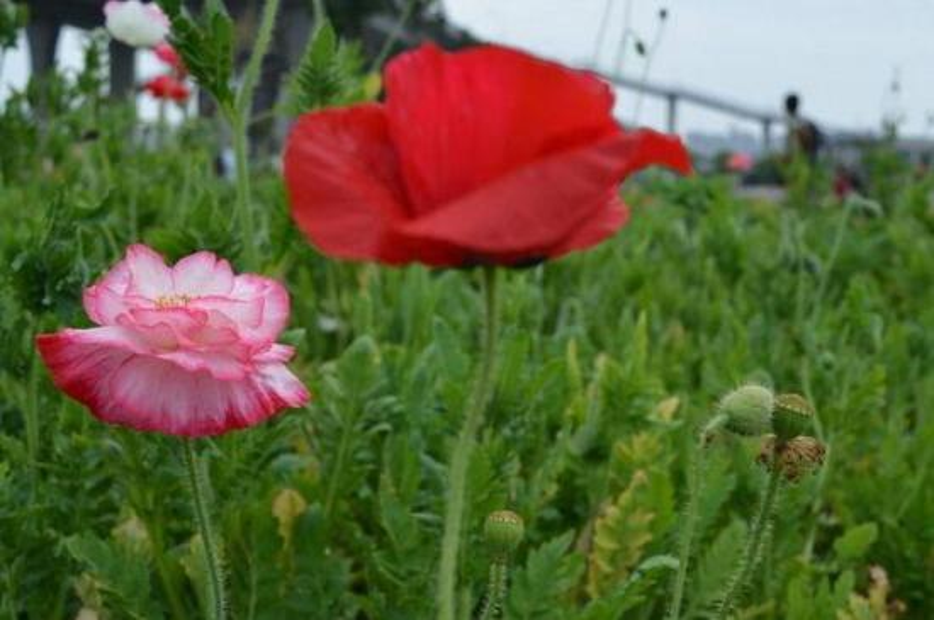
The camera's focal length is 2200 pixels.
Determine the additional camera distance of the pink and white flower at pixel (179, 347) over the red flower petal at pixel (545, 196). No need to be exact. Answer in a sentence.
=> Along the depth axis, the pink and white flower at pixel (179, 347) lies beyond the red flower petal at pixel (545, 196) by 8 centimetres.
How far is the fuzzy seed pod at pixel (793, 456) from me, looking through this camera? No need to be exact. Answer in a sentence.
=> From the viewpoint of this photo, the fuzzy seed pod at pixel (793, 456) is 52 centimetres away.
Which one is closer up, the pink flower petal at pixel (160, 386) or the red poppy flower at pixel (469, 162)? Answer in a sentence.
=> Comparing the pink flower petal at pixel (160, 386) with the red poppy flower at pixel (469, 162), the nearer to the camera is the red poppy flower.
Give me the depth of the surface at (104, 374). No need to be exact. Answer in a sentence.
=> The estimated depth of the surface at (104, 374) from the camera is 50 centimetres.
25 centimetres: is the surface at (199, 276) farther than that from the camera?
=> Yes.
